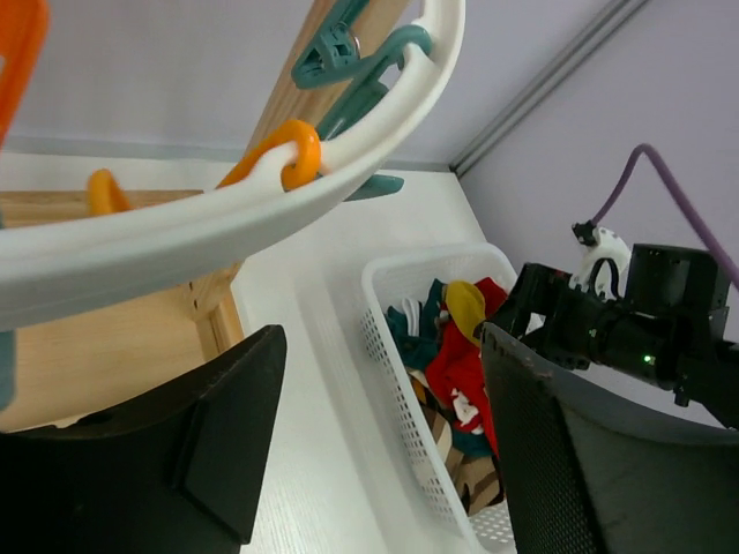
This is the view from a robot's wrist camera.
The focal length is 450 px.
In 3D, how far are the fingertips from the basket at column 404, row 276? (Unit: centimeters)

43.8 cm.

